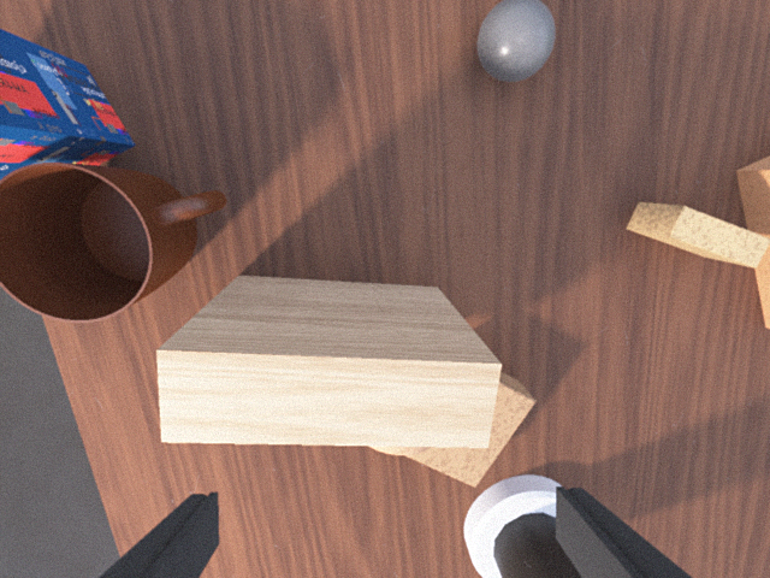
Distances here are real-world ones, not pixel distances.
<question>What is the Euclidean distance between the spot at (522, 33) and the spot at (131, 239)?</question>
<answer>242 mm</answer>
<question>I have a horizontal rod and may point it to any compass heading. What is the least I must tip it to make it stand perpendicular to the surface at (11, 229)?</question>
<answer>1 deg</answer>
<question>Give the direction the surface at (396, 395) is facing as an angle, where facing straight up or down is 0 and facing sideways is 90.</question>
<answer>0 deg</answer>
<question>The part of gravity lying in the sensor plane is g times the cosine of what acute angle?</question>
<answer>74 deg</answer>
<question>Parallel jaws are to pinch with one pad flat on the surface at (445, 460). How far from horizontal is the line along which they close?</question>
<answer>90 deg</answer>
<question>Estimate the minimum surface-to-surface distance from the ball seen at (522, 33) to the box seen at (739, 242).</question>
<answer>110 mm</answer>
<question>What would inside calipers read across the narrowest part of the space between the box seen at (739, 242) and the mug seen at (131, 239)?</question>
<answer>246 mm</answer>
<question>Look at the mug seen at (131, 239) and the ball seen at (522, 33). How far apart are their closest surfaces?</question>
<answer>155 mm</answer>
